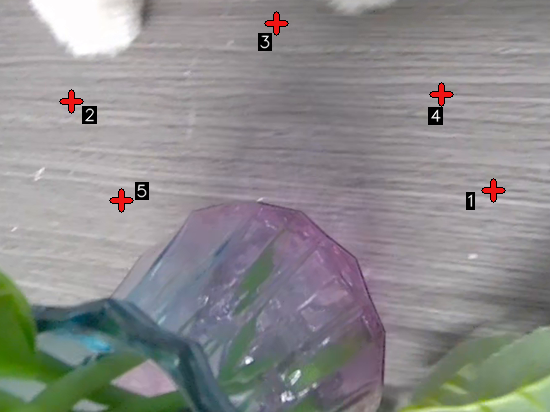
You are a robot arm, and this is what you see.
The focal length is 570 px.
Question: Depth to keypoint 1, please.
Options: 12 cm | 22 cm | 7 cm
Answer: 22 cm

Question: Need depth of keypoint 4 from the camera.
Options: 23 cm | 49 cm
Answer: 23 cm

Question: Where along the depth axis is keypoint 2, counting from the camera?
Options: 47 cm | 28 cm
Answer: 28 cm

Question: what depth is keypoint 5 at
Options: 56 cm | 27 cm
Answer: 27 cm

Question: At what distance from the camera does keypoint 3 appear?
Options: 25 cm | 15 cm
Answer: 25 cm

